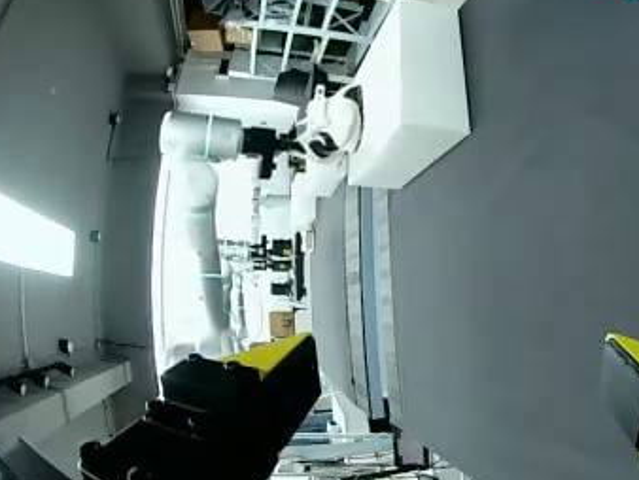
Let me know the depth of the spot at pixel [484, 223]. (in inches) ~24.4 in.
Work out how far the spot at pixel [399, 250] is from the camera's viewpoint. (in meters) ~1.032 m.
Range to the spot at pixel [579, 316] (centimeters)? ~39.7 cm.
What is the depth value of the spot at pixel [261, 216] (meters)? ~4.371 m.
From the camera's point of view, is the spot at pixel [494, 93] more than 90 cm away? No.
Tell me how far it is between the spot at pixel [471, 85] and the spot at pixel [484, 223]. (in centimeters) ~26.6 cm.
